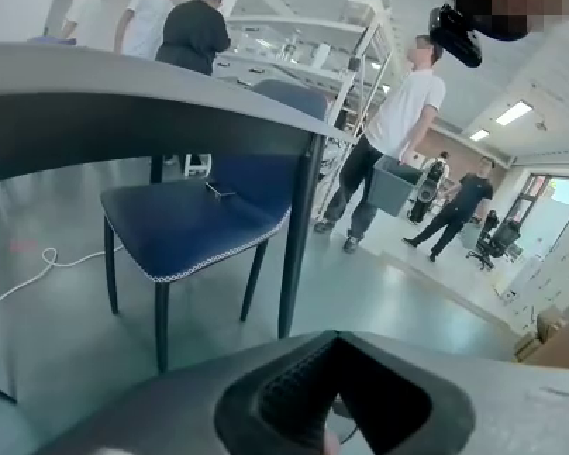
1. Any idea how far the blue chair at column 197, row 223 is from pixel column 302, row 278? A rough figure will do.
70cm
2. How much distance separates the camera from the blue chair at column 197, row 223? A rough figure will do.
52cm
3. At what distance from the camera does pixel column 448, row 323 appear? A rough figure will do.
102cm
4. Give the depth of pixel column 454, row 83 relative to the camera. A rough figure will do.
234cm
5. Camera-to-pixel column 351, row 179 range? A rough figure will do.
137cm
